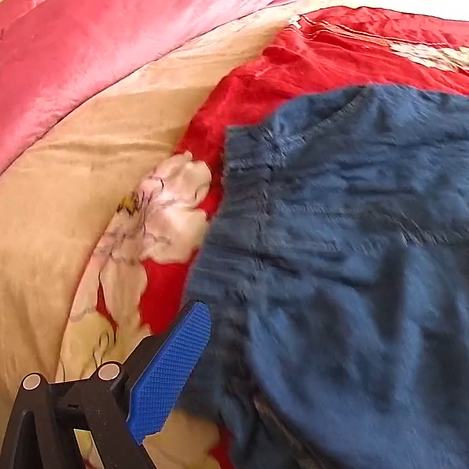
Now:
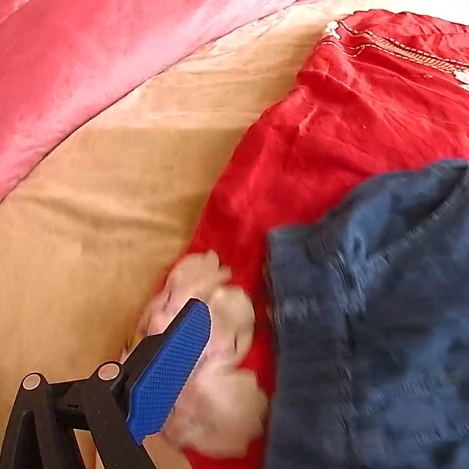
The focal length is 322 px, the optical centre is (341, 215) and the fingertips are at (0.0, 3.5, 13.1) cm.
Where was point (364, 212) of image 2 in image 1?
[287, 109]
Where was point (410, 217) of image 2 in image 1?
[322, 115]
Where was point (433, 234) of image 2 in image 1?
[339, 123]
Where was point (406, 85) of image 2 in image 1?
[345, 52]
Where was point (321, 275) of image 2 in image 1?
[256, 144]
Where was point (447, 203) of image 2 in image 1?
[350, 105]
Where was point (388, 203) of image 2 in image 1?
[306, 106]
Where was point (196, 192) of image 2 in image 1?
[180, 125]
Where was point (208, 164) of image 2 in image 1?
[190, 107]
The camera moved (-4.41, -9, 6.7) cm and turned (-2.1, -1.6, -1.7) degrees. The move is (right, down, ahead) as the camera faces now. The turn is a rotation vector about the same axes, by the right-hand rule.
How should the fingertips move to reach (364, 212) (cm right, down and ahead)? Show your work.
In image 1: (287, 109)
Lens distortion: small
Without the rotation = (287, 109) rotated by (2.1, 1.6, 1.7) degrees = (299, 95)
Shift in y = 95 - 212 = -117 px
Pixels from centre = 95 - 215 = -120 px
Depth = (focal length × move down - pixels from centre × move ahead) / shift = (322 × (-9) - (-120) × 6.7) / (-117) = (-2898 - (-804)) / (-117) = -2094 / (-117) = 17.9 cm
Right of the camera = (x - centre x) × depth / focal length = (364 - 341) × 17.9 / 322 = 1.3 cm
Down from the camera = (y - centre y) × depth / focal length = (212 - 215) × 17.9 / 322 = -0.2 cm
From the fingertips = (right, down, depth) - fingertips = (1.3, -0.2, 17.9) - (0.0, 3.5, 13.1) = (1.3, -3.7, 4.8) cm
Between the fingers? no
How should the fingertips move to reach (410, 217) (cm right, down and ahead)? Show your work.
In image 1: (322, 115)
Lens distortion: small
Without the rotation = (322, 115) rotated by (2.1, 1.6, 1.7) degrees = (334, 102)
Shift in y = 102 - 217 = -115 px
Pixels from centre = 102 - 215 = -113 px
Depth = (focal length × move down - pixels from centre × move ahead) / shift = (322 × (-9) - (-113) × 6.7) / (-115) = (-2898 - (-757.1)) / (-115) = -2140.9 / (-115) = 18.6 cm
Right of the camera = (x - centre x) × depth / focal length = (410 - 341) × 18.6 / 322 = 4.0 cm
Down from the camera = (y - centre y) × depth / focal length = (217 - 215) × 18.6 / 322 = 0.1 cm
From the fingertips = (right, down, depth) - fingertips = (4.0, 0.1, 18.6) - (0.0, 3.5, 13.1) = (4.0, -3.4, 5.5) cm
Between the fingers? no
